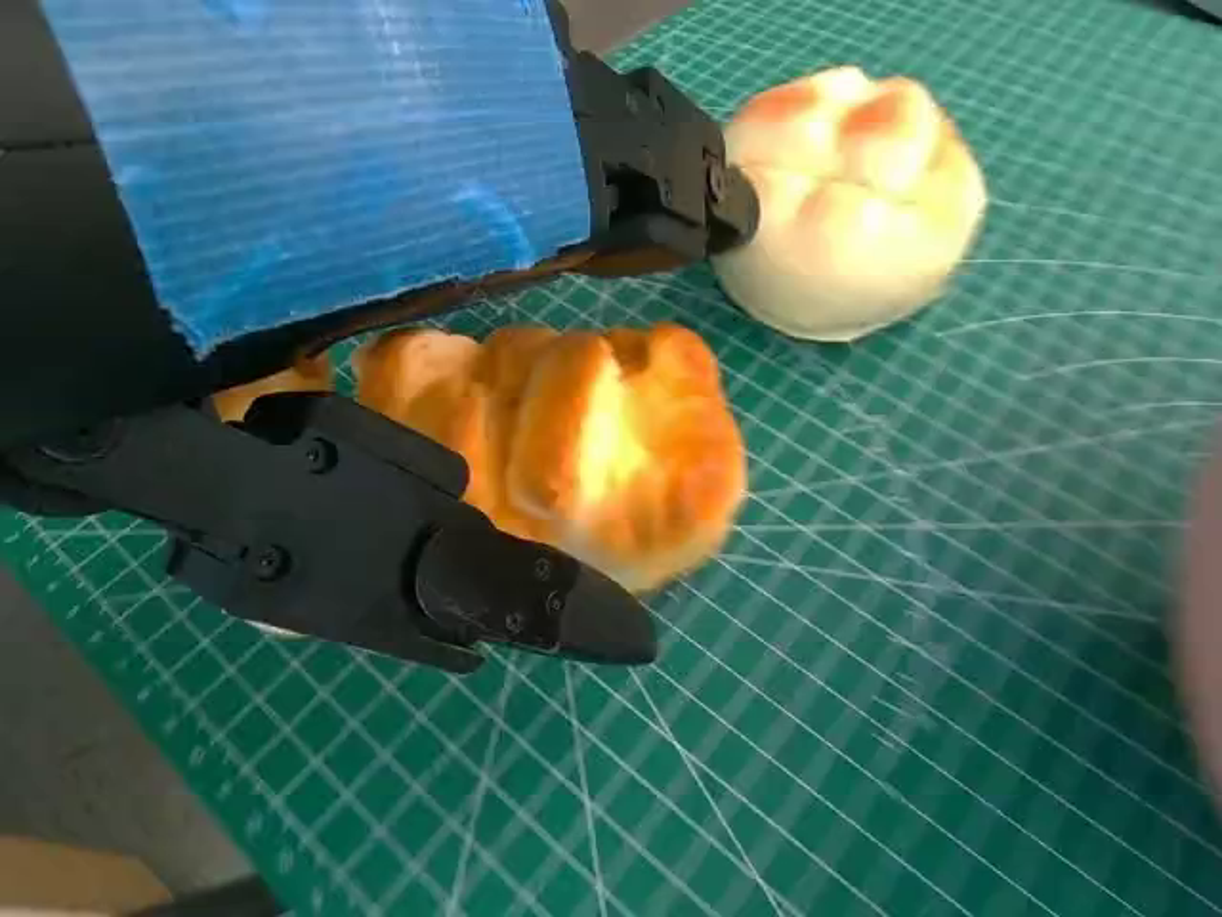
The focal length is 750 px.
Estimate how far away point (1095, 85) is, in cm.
26.8
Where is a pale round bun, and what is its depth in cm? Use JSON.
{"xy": [848, 201], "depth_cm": 17.0}
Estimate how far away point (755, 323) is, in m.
0.201
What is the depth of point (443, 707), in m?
0.145
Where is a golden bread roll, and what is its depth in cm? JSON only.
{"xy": [573, 446], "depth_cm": 13.2}
